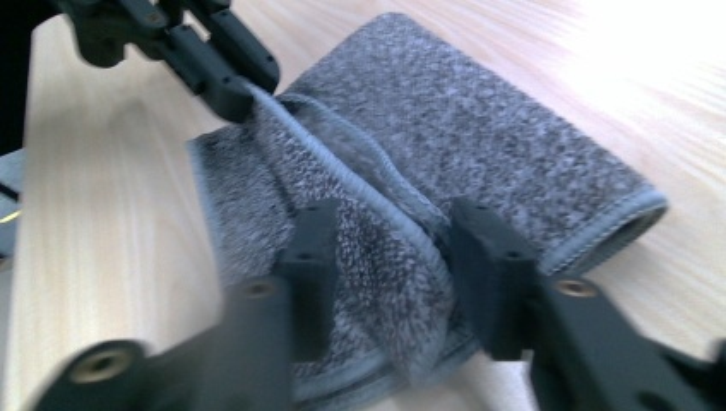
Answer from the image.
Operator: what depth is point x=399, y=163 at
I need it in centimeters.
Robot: roughly 13.2 centimetres
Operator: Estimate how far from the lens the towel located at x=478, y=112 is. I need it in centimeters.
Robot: roughly 13.0 centimetres
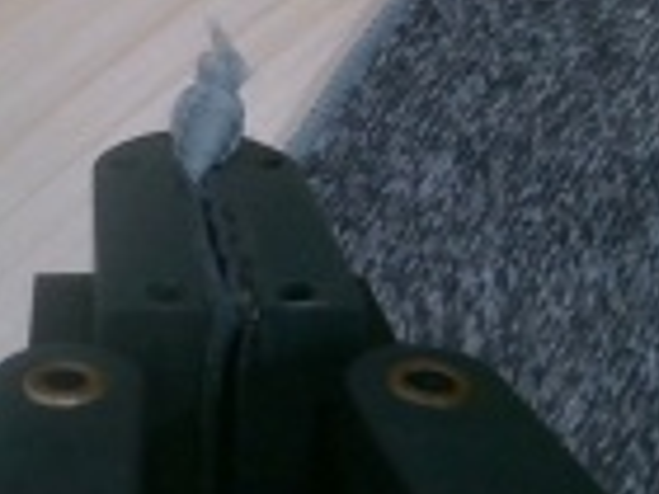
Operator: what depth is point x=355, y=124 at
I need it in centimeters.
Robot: roughly 25.4 centimetres
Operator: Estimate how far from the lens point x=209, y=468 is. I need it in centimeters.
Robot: roughly 8.7 centimetres
